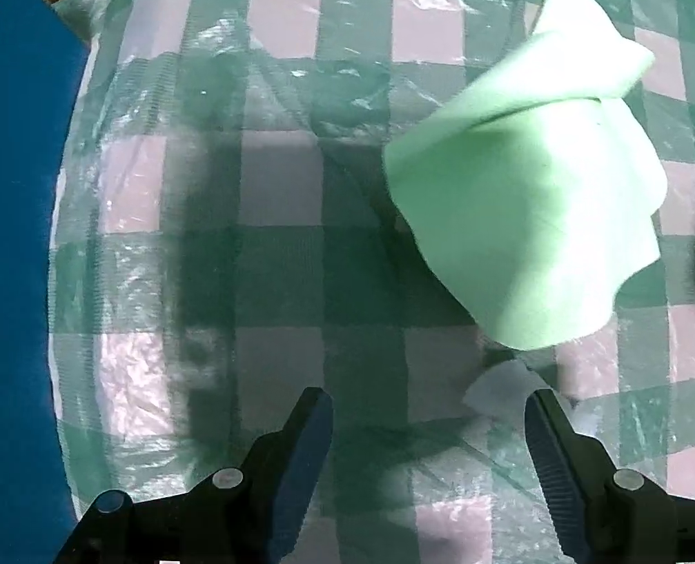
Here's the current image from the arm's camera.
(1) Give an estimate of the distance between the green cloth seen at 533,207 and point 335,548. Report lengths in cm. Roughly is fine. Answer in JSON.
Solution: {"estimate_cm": 14}
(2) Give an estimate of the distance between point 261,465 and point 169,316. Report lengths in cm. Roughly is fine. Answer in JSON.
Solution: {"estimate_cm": 7}
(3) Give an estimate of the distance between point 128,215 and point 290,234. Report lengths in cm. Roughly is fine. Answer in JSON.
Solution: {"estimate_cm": 6}
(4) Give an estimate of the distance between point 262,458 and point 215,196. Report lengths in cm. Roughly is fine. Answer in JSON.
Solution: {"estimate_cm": 9}
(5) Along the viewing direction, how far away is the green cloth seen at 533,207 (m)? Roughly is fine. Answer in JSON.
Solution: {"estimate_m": 0.11}
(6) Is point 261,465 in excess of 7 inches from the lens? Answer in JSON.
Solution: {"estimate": false}
